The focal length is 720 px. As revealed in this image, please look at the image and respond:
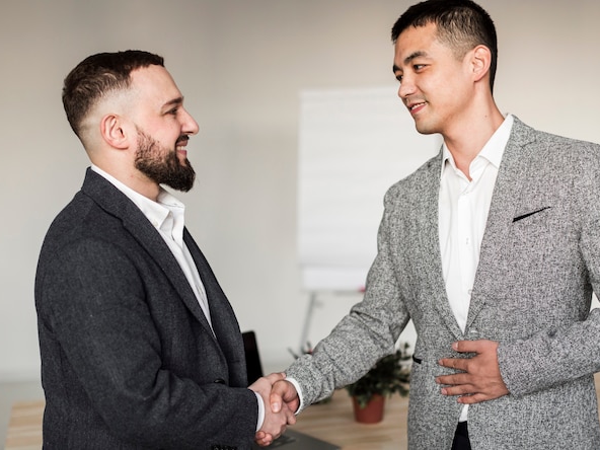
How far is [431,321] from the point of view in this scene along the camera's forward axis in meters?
1.93

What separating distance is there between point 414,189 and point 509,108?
3.62 meters

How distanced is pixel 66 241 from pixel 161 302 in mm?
247

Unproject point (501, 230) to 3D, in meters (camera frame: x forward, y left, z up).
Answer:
(1.81, -0.51, -0.01)

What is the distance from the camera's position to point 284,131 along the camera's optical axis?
5239 mm

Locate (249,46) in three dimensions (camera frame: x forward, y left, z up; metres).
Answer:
(5.17, 0.36, 1.28)

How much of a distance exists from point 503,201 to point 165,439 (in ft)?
3.28

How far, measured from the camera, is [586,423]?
5.88 ft

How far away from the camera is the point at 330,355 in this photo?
2171 millimetres

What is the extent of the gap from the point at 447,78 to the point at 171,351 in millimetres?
1035

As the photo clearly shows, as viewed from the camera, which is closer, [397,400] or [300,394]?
[300,394]

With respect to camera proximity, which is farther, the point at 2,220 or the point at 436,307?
the point at 2,220

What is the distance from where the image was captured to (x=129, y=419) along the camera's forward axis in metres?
1.51

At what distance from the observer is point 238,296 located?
527 centimetres

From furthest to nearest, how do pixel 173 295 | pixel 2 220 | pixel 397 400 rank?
pixel 2 220 → pixel 397 400 → pixel 173 295

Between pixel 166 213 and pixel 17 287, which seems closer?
pixel 166 213

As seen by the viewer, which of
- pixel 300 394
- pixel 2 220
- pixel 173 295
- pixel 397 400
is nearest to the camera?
pixel 173 295

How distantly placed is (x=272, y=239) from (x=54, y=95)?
1.81 metres

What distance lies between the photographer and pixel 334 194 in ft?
14.6

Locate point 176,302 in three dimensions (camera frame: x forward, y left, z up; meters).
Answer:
(1.67, 0.28, -0.18)

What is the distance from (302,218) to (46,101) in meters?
1.99

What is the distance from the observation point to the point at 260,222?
5.27 m

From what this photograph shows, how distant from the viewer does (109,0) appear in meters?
4.99
